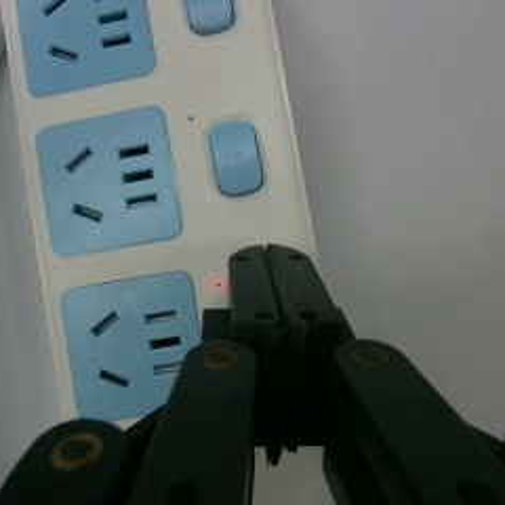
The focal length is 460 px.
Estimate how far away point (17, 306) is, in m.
0.15
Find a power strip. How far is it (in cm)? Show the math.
Location: (163, 163)
Edges: (33, 214), (299, 174)
Size in the image = √((299 - 33)² + (214 - 174)²) = 269 px
Actual size ≈ 6.9 cm
Distance = focal length × actual size / size in the image = 460 × 6.9 / 269 = 11.8 cm
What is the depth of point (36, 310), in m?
0.14
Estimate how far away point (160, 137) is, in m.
0.12
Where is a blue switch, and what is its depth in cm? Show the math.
Location: (234, 150)
Edges: (230, 123), (243, 194)
Size in the image = √((243 - 230)² + (194 - 123)²) = 72 px
Actual size ≈ 1.8 cm
Distance = focal length × actual size / size in the image = 460 × 1.8 / 72 = 11.5 cm
